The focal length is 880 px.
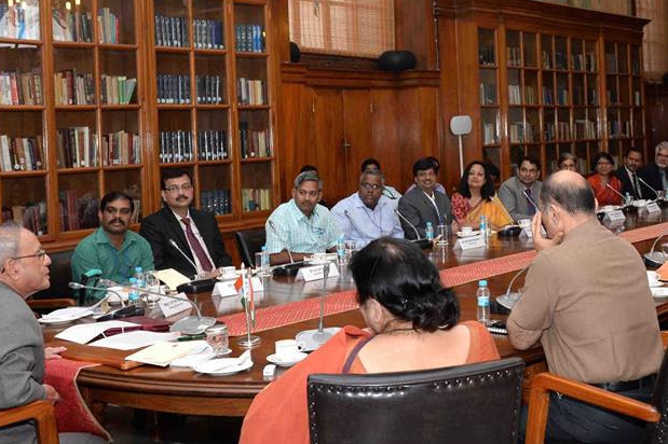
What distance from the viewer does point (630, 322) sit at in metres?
2.69

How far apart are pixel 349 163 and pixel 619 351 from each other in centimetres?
609

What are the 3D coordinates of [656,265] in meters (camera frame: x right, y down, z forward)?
(1.65, 0.22, 4.43)

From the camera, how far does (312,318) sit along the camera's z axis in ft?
11.6

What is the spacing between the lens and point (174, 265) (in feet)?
17.5

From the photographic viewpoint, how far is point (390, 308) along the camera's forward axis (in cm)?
222

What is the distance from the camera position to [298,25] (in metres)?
8.12

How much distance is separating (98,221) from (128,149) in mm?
556

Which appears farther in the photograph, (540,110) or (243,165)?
(540,110)

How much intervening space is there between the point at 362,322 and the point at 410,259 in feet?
3.93

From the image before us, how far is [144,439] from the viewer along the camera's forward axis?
451 cm

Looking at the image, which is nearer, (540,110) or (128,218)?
(128,218)

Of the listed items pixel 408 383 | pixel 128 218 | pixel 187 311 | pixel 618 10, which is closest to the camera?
pixel 408 383

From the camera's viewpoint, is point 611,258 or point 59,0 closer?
point 611,258

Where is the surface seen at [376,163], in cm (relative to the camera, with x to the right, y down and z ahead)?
(36, -50, 752)

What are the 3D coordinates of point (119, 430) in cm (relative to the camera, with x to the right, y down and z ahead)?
(-110, 107, 467)

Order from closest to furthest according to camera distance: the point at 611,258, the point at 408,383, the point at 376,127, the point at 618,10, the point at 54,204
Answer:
the point at 408,383 → the point at 611,258 → the point at 54,204 → the point at 376,127 → the point at 618,10

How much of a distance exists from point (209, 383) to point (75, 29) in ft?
12.9

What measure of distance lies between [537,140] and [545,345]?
24.3ft

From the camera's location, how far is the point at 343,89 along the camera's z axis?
8.54m

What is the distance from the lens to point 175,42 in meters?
6.46

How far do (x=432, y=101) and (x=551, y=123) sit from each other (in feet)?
6.11

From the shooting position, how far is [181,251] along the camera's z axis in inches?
206
